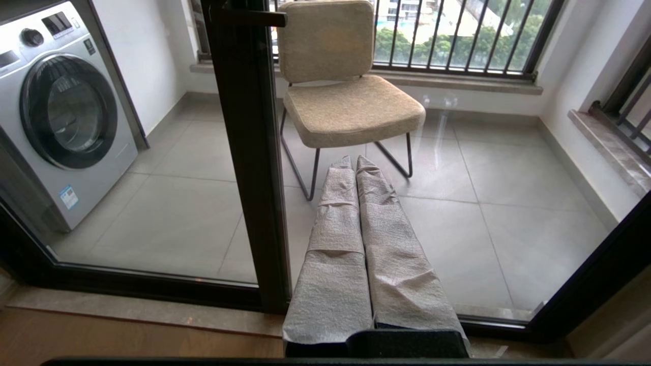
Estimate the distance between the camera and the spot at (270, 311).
Looks like 4.1 ft.
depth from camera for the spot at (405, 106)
5.3 ft or so.
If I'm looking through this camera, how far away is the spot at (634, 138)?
I'd estimate 5.1 ft.
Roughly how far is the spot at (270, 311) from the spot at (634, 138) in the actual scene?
~6.0 ft
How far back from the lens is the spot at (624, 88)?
5.4 ft.
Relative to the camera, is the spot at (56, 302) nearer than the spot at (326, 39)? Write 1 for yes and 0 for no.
1
